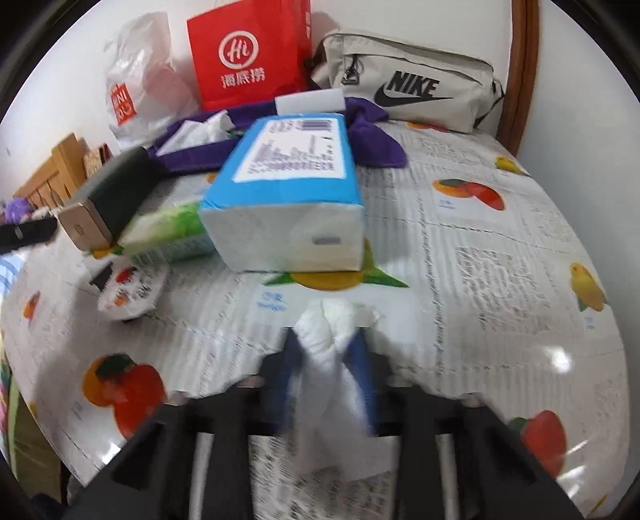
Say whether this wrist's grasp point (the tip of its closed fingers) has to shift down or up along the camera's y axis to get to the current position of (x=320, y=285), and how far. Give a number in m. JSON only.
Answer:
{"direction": "up", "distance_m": 0.029}

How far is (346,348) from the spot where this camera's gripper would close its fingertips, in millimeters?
22

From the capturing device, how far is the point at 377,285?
0.148 metres

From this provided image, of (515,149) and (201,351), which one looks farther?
(515,149)

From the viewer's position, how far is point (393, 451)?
0.293ft

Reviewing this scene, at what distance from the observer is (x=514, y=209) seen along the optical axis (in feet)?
0.665

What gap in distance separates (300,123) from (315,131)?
0.086 feet

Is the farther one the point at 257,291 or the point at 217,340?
the point at 257,291

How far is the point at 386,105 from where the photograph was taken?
349mm

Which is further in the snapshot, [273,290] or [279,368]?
[273,290]

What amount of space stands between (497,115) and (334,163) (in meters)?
0.614

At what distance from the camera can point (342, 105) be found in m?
0.242

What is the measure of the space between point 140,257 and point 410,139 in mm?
364

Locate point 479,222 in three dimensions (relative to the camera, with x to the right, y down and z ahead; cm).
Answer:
(13.8, -4.5, 18.6)

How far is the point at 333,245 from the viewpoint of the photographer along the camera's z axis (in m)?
0.137

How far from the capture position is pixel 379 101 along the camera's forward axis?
347 millimetres

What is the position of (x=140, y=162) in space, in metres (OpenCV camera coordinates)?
(-0.222, -0.132, 0.212)

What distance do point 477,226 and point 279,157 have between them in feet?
0.558

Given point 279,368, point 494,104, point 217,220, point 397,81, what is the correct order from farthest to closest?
point 494,104 > point 397,81 > point 217,220 > point 279,368

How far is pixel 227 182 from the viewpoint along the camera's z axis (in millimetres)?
126

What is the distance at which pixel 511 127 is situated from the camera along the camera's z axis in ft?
1.317

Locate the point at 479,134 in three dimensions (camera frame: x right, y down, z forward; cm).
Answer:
(32.5, -29.0, 38.3)

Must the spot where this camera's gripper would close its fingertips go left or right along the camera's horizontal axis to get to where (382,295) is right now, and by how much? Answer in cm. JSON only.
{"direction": "right", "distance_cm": 3.3}

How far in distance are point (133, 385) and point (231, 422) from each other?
0.109m

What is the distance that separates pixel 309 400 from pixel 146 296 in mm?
128

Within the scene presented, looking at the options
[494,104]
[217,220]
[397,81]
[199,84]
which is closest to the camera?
[217,220]

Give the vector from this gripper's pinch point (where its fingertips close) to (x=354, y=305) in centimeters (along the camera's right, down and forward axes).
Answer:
(1.5, -1.8, 0.9)
